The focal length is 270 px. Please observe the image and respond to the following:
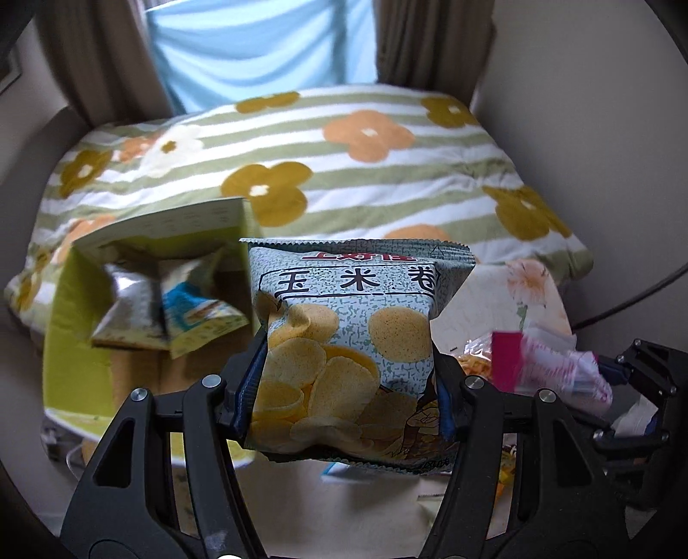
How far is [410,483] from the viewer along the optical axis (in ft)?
0.752

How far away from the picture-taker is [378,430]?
7.1 centimetres

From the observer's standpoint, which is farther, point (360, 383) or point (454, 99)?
point (454, 99)

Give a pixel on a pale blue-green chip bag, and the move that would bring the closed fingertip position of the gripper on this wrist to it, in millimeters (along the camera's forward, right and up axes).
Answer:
[353,336], offset (-50, 3, 13)

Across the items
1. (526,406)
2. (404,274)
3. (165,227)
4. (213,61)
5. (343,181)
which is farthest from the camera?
(213,61)

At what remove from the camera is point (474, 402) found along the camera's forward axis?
0.065 meters

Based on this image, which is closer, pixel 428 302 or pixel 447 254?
pixel 428 302

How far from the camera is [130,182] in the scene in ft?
2.450

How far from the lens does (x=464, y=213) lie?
24.23 inches

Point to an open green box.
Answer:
(69,344)

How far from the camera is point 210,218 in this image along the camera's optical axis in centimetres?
27.4

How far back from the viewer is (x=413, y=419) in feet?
0.238

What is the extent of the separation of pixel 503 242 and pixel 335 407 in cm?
63.1

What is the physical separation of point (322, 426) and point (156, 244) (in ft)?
1.097

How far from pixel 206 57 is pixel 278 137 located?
0.750m

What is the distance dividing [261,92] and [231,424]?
146.1 cm

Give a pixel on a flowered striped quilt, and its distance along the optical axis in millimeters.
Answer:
(344, 171), 745 millimeters

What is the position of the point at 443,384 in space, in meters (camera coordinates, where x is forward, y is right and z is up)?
(0.078, 0.033, -0.040)

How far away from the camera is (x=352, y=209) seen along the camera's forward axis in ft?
2.251

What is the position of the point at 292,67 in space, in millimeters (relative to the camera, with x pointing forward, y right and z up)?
(1042, -257, 986)
